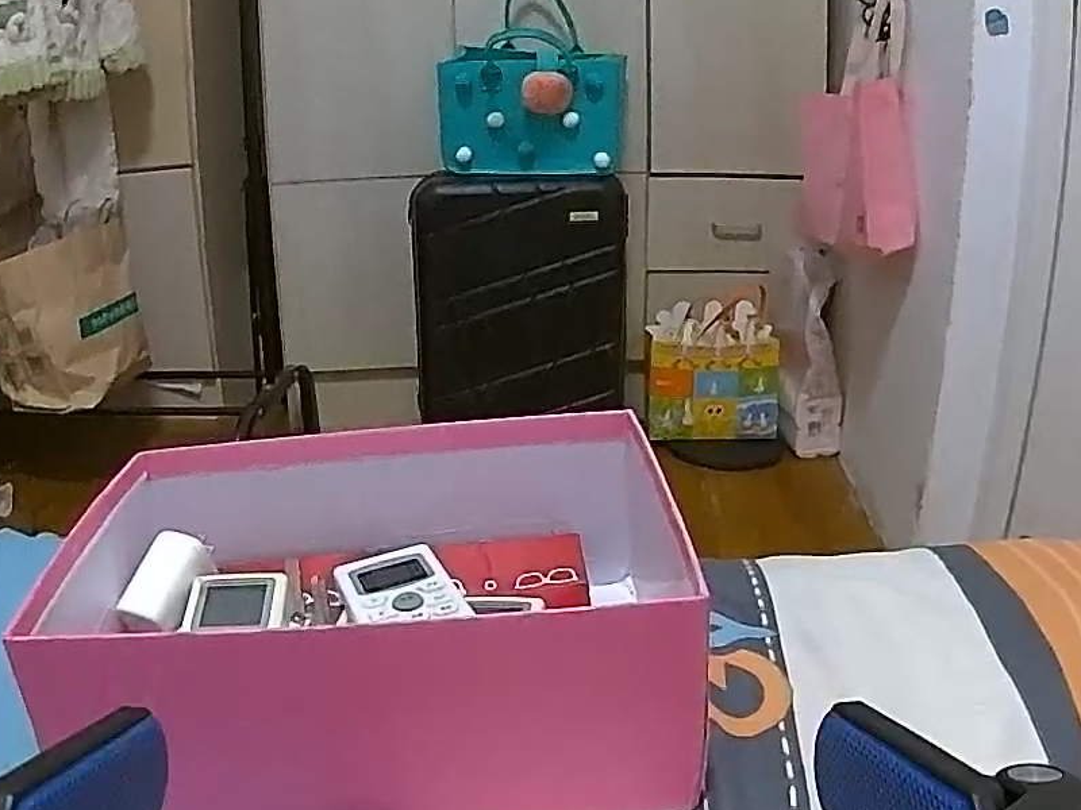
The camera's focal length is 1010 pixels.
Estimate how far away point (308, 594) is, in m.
0.56
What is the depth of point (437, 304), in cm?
170.0
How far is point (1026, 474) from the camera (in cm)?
134.9
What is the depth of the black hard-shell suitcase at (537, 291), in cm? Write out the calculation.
Real span ≈ 35.5 cm
Edge pixels: (416, 298), (624, 287)
Apparent span = √((624 - 416)² + (298 - 287)²) = 208 px
Distance from the camera = focal length · real span / apparent span = 1010 · 35.5 / 208 = 172.4 cm
